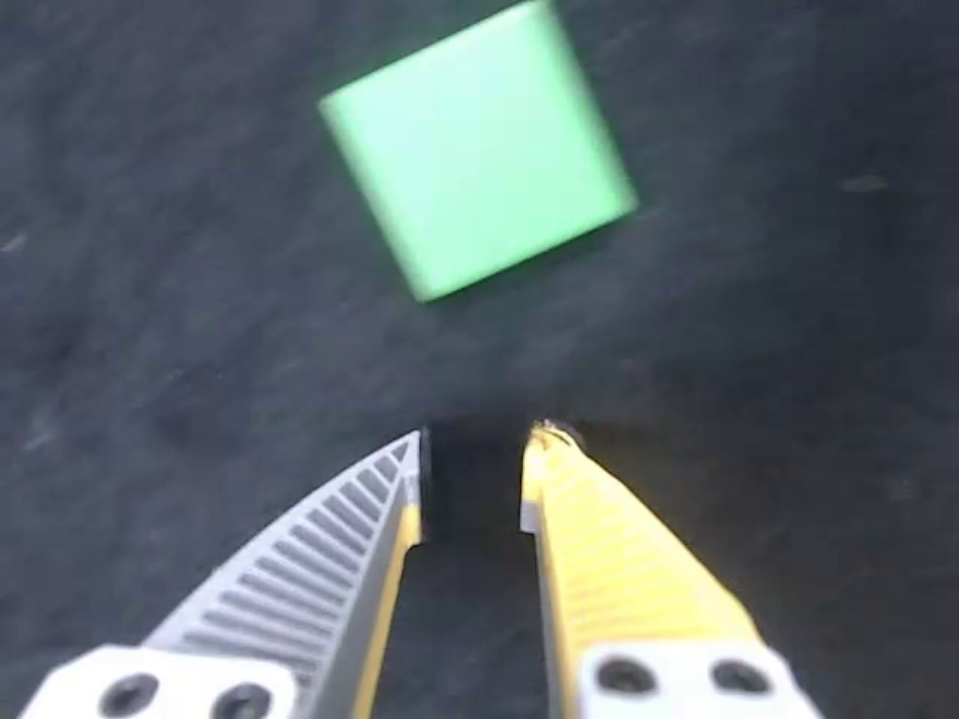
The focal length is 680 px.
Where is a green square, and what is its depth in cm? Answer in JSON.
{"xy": [480, 149], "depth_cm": 10.4}
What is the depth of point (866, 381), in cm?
12.5
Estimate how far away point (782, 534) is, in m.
0.13
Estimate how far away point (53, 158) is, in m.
0.11
